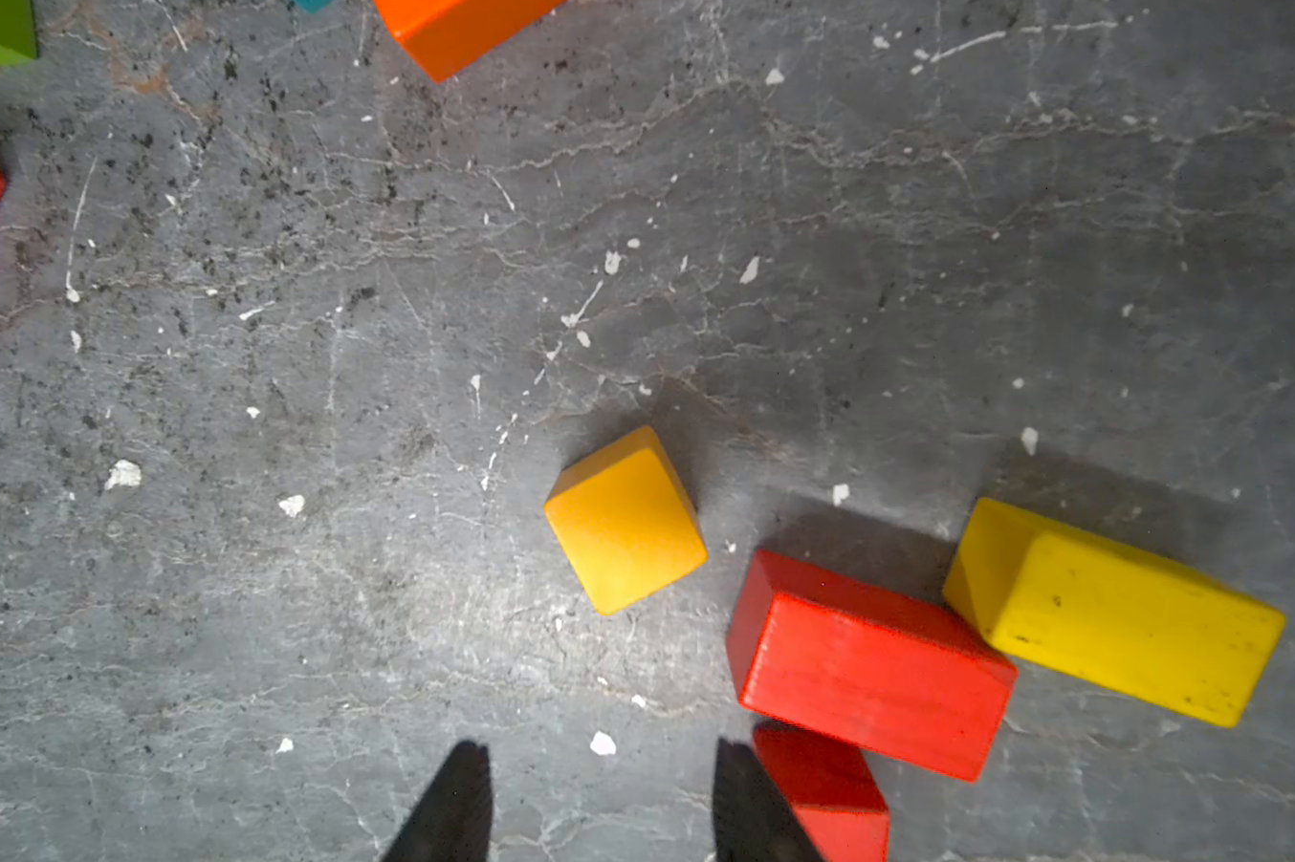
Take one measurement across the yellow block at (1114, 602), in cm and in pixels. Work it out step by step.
Real size ≈ 3.1 cm
Opposite edges: (1088, 679), (1134, 547)
Apparent size = √((1134 − 1088)² + (679 − 547)²) = 140 px
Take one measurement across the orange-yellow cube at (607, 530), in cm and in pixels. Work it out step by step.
Real size ≈ 3.2 cm
Opposite edges: (565, 553), (685, 490)
Apparent size = √((685 − 565)² + (553 − 490)²) = 136 px
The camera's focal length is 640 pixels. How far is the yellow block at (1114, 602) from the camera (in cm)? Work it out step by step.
Depth = focal length × real size / apparent size = 640 × 3.1 / 140 = 14.2 cm
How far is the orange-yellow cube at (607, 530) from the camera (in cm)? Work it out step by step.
Depth = focal length × real size / apparent size = 640 × 3.2 / 136 = 15.1 cm
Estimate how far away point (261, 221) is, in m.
0.176
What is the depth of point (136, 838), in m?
0.206
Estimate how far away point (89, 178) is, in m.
0.178
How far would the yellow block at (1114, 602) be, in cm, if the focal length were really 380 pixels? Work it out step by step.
Depth = focal length × real size / apparent size = 380 × 3.1 / 140 = 8.4 cm
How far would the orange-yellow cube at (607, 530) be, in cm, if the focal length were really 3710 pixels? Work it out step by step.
Depth = focal length × real size / apparent size = 3710 × 3.2 / 136 = 87.3 cm
